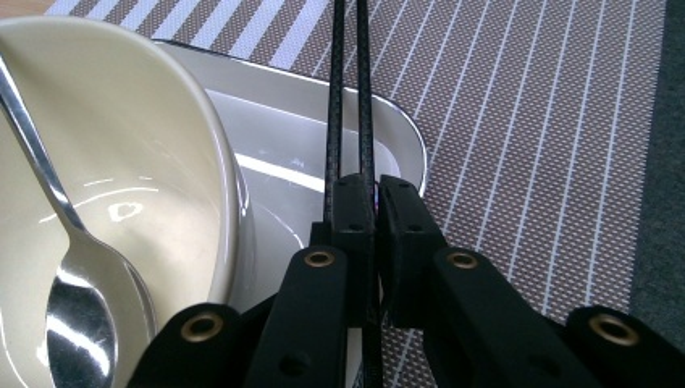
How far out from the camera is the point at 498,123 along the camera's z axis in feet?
0.479

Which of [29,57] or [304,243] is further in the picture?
[304,243]

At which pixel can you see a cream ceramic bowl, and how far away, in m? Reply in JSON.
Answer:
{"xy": [121, 154], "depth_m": 0.120}

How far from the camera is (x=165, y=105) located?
0.306ft

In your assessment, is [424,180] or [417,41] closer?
[424,180]

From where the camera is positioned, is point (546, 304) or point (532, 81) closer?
point (546, 304)

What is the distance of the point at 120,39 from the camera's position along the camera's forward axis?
0.281 ft

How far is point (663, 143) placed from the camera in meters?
0.137

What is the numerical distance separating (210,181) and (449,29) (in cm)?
13.2

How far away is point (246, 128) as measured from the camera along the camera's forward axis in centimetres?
15.2

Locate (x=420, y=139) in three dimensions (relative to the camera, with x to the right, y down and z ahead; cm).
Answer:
(2.8, -1.9, 12.4)

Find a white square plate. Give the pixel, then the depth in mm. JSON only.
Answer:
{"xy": [388, 136], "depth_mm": 136}

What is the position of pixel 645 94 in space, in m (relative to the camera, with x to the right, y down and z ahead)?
(0.127, -0.042, 0.146)

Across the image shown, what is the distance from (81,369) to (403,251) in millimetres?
90

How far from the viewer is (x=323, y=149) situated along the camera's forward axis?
0.473ft

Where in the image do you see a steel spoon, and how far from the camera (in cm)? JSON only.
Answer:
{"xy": [76, 316], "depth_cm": 9.5}

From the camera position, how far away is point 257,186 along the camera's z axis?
14.1 cm

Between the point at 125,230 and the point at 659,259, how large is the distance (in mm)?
189

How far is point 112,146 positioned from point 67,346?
0.062 metres

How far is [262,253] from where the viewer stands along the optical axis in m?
0.130
